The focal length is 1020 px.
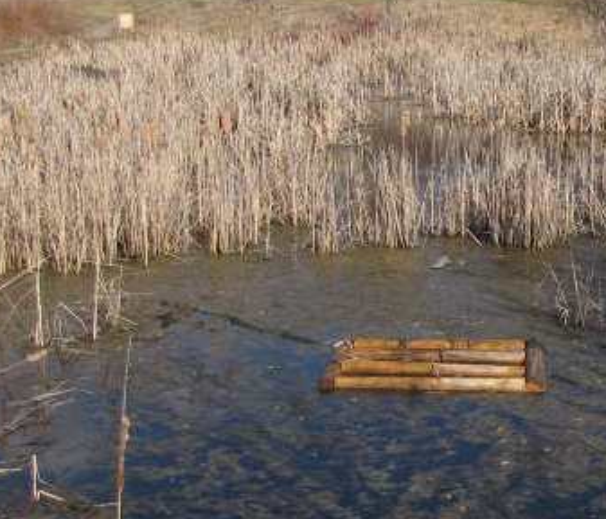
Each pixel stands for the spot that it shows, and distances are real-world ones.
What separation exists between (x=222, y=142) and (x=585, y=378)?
518cm

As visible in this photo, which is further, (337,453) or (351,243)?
(351,243)

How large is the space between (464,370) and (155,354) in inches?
73.6

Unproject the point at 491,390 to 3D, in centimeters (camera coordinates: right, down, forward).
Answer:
(97, 67, 516)

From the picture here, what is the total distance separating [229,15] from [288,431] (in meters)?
21.5

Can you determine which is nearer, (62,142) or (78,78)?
(62,142)

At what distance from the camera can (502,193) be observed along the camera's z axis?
8430 millimetres

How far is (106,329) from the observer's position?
648 centimetres

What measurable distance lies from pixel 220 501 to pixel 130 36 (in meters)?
19.2

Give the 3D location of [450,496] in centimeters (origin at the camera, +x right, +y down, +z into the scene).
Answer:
(61, 99, 418)

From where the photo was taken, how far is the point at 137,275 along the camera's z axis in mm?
7720

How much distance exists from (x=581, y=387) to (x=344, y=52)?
1323cm

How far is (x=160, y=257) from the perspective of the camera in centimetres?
816

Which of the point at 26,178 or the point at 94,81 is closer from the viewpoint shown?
the point at 26,178

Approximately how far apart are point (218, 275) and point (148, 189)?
0.97 meters

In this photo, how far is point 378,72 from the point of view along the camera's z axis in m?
16.9

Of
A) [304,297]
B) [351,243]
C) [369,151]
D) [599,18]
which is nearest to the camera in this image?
[304,297]

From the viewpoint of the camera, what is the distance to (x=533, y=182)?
8199 mm

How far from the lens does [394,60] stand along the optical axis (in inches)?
679

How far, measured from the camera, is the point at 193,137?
906cm

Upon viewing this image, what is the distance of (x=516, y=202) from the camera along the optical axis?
8236 millimetres

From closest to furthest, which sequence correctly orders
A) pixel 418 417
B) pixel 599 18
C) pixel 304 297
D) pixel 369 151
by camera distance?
pixel 418 417 → pixel 304 297 → pixel 369 151 → pixel 599 18

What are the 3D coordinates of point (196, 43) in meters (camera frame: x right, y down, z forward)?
(-1.77, -3.61, 17.37)
